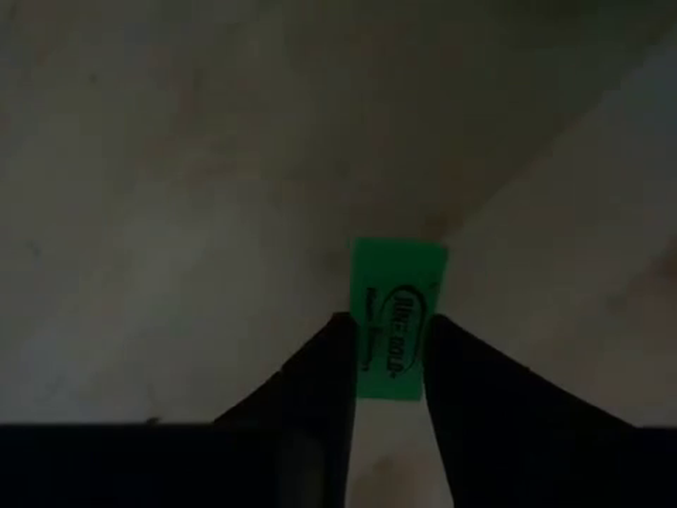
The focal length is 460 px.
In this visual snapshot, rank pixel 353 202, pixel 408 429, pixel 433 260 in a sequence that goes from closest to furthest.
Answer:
1. pixel 433 260
2. pixel 353 202
3. pixel 408 429

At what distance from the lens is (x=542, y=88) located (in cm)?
10.5

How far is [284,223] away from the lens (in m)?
0.122

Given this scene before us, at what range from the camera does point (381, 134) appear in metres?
0.111

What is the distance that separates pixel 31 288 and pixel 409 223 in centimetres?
11.0

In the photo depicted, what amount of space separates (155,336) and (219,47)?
0.280ft

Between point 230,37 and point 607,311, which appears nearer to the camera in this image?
point 230,37

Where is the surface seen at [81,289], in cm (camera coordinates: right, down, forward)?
(-7.4, 1.0, 13.4)

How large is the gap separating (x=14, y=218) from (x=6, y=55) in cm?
4.1

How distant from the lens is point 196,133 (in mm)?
112

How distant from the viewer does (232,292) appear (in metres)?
0.133

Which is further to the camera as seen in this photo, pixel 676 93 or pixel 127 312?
pixel 127 312

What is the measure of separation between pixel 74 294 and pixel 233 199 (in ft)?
0.190

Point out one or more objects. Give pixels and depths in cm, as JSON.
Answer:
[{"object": "small green eraser", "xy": [395, 321], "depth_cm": 10.1}]

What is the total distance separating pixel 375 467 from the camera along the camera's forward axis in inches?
6.49

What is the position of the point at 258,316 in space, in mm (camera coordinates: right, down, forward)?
(-24, 19, 136)

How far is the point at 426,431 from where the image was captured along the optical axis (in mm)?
156

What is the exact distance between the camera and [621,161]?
113mm
